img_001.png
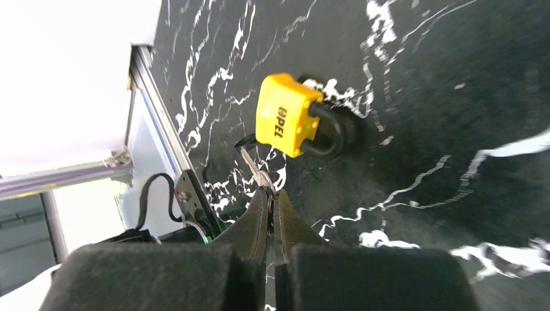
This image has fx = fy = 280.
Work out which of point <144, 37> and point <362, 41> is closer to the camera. point <362, 41>
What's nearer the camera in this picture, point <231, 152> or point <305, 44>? point <305, 44>
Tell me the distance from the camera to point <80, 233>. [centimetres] 195.3cm
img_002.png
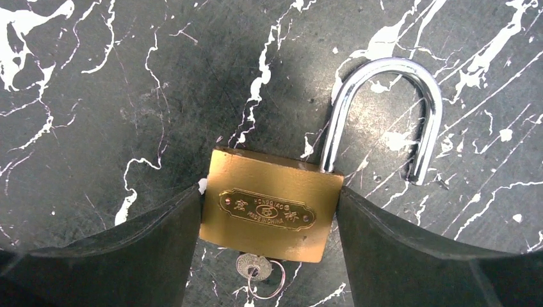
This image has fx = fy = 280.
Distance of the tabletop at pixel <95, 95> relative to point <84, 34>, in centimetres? 3.0cm
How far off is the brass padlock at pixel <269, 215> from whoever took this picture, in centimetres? 13.7cm
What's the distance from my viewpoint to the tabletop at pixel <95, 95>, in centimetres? 14.4cm
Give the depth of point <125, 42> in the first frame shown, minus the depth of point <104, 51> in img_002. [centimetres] 28.0cm
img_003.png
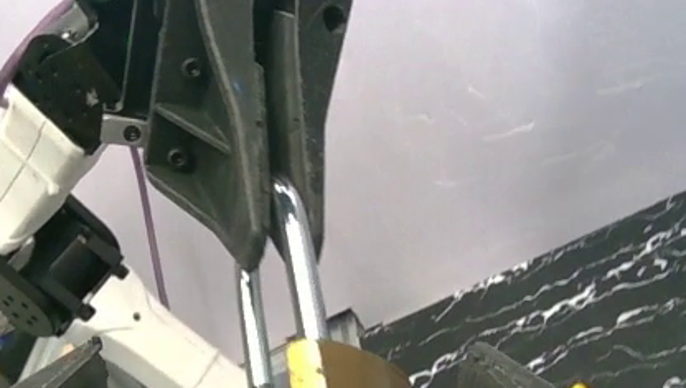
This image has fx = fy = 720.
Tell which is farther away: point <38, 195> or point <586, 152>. point <586, 152>
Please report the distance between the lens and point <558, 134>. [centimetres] 83.7cm
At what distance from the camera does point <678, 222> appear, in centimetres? 80.1cm
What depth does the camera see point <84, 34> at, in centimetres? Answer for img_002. 13.7cm
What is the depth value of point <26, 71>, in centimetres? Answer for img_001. 38.4cm
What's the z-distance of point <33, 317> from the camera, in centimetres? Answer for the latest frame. 52.8cm
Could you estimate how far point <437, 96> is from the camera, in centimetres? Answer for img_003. 80.5cm
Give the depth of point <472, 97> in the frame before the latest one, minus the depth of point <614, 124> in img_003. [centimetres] -69.8cm
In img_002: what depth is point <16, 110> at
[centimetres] 14.7cm
